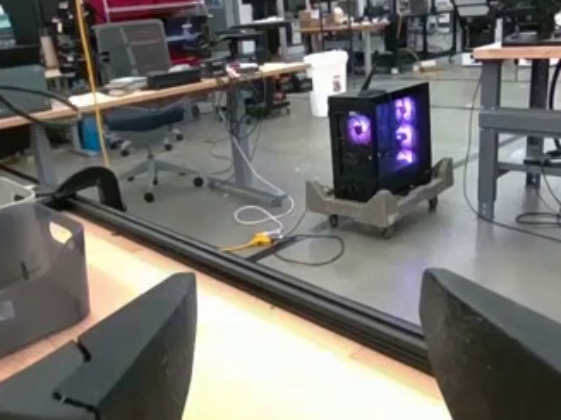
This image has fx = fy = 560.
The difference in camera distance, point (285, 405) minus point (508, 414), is 288 mm.
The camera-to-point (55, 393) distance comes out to 60 mm.
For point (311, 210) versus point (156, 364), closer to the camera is point (156, 364).
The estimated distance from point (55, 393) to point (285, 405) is 326 mm.
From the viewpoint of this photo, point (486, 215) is 2505 mm away.
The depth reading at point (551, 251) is 2185 mm.
